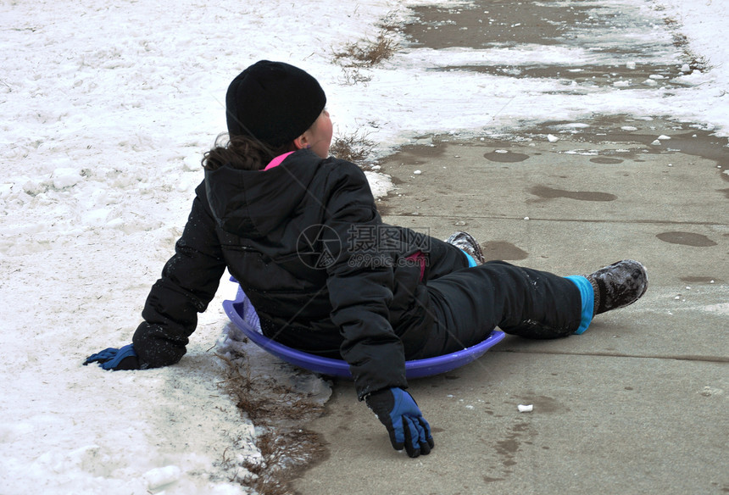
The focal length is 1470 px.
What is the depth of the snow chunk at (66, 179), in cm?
909.4
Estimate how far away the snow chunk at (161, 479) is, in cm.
389.3
